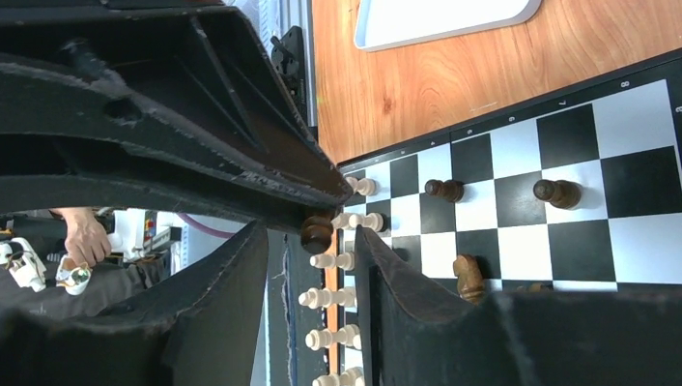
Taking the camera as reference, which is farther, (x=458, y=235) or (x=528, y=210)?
(x=458, y=235)

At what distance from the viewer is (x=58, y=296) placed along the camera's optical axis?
896 mm

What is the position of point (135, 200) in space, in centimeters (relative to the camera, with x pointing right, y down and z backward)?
(-6.5, 0.2, -12.9)

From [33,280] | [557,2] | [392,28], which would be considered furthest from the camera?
[33,280]

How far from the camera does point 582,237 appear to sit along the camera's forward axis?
226 mm

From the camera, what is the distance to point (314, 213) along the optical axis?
148 millimetres

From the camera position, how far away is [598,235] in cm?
21.9

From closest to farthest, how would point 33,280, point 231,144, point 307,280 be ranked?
point 231,144 < point 307,280 < point 33,280

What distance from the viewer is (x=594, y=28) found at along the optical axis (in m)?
0.245

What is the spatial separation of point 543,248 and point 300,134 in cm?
16.7

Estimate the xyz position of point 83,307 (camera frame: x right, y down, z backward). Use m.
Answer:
(-0.583, 0.258, -0.919)

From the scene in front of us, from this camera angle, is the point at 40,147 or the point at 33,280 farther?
the point at 33,280

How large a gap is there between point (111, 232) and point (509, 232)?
1.067 metres

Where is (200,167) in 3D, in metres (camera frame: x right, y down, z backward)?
(-0.042, -0.007, -0.122)

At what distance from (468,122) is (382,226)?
112 millimetres

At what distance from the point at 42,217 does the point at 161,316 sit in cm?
112.9

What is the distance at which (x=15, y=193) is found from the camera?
10.9 cm

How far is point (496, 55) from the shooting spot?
297 millimetres

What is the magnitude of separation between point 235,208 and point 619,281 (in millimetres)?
192

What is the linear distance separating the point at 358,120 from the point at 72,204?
0.323 meters

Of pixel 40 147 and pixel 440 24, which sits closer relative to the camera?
pixel 40 147

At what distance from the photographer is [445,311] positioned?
0.071 m

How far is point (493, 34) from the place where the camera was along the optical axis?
11.86 inches
